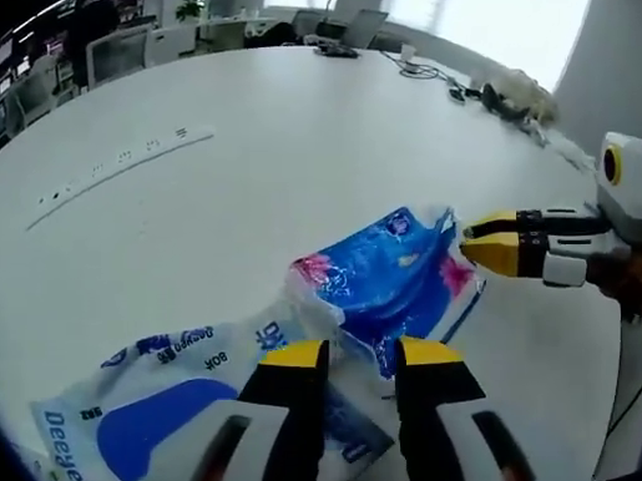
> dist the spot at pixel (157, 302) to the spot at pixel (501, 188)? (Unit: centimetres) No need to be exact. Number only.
43
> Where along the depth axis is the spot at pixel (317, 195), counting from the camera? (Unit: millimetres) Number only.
248
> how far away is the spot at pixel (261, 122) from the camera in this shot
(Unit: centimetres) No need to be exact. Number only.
33
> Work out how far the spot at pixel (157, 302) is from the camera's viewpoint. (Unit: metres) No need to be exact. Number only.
0.16
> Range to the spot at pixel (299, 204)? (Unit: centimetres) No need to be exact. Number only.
24
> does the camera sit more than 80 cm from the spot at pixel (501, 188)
no
